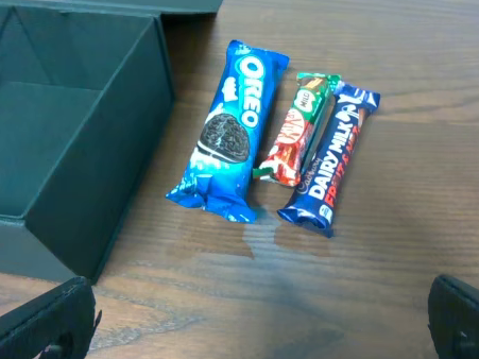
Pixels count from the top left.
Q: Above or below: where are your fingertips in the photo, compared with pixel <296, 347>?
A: above
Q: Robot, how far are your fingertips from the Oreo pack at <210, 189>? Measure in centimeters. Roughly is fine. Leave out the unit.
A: 13
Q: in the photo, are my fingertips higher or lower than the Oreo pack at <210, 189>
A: lower
